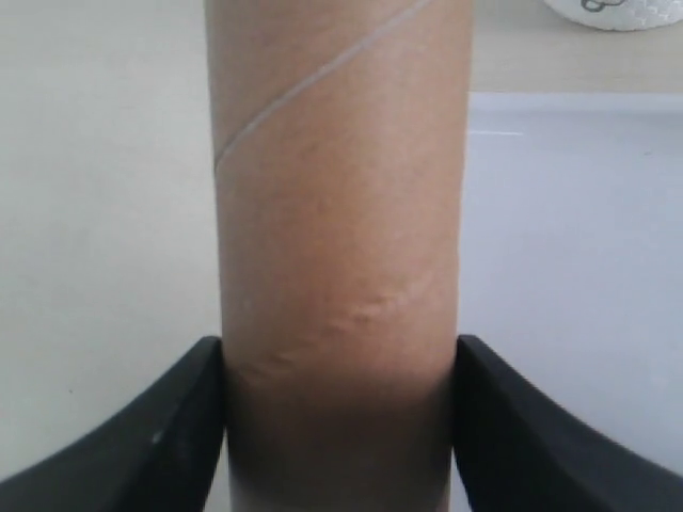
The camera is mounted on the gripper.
the tray at pixel <566, 268> vs the spot at <265, 345> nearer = The spot at <265, 345>.
less depth (the spot at <607, 149> vs the tube at pixel <342, 214>) = The tube at pixel <342, 214>.
the spot at <582, 97> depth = 190mm.
depth of the spot at <589, 148> = 185mm.
true distance the tube at pixel <342, 214> to the tray at pixel <566, 268> = 125mm.
the spot at <582, 97> to the spot at <589, 148> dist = 20mm.
camera-nearest of the spot at <31, 418> and the spot at <177, 394> = The spot at <177, 394>.
